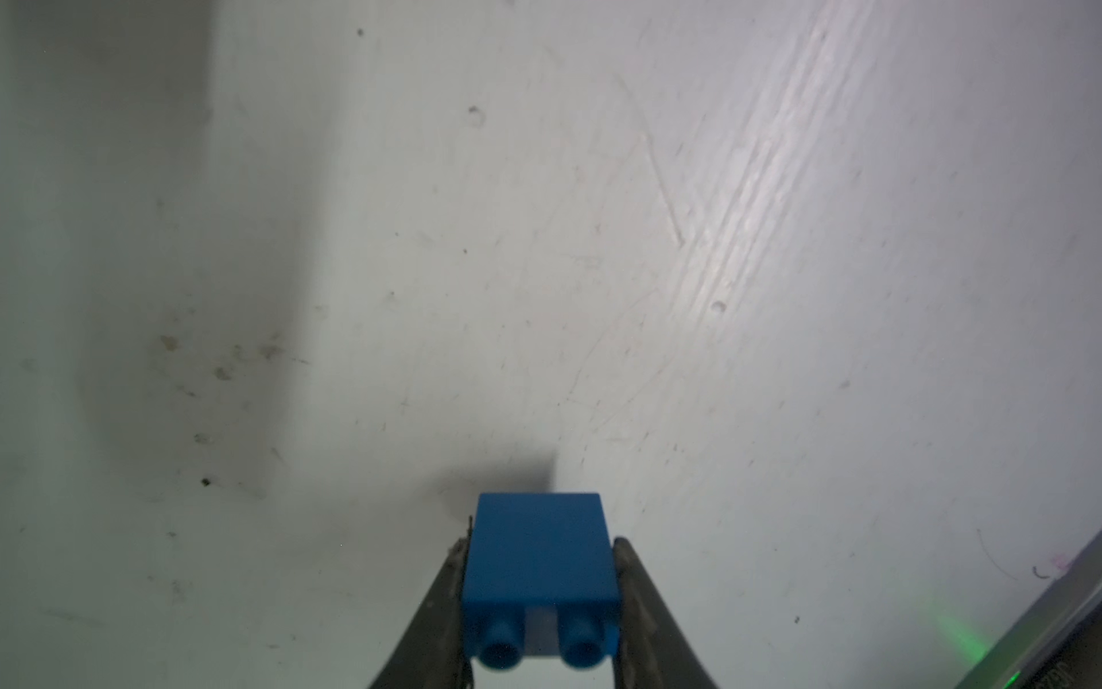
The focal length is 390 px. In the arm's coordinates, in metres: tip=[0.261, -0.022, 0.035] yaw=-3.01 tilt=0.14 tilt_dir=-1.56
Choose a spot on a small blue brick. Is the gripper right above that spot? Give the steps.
Small blue brick: at (539, 572)
Where the gripper would land: (544, 558)
Error right in the picture ~ -0.001 m
Error up in the picture ~ 0.012 m (as if seen from straight overhead; perspective puts the point's pixel below the landing spot)
Picture right, in the arm's axes = (cos(yaw), sin(yaw)) = (cos(-3.01), sin(-3.01)) = (-0.991, -0.131)
Picture up, in the arm's axes = (-sin(yaw), cos(yaw)) = (0.131, -0.991)
Move = error right * picture right + error up * picture up = -0.001 * (-0.991, -0.131) + 0.012 * (0.131, -0.991) = (0.003, -0.012) m
Target = tip + move = (0.261, -0.022) + (0.003, -0.012) = (0.264, -0.034) m
Distance to move = sqrt(0.003**2 + (-0.012)**2) = 0.012 m
Lined up (within 0.02 m)? 0.012 < 0.02, so yes
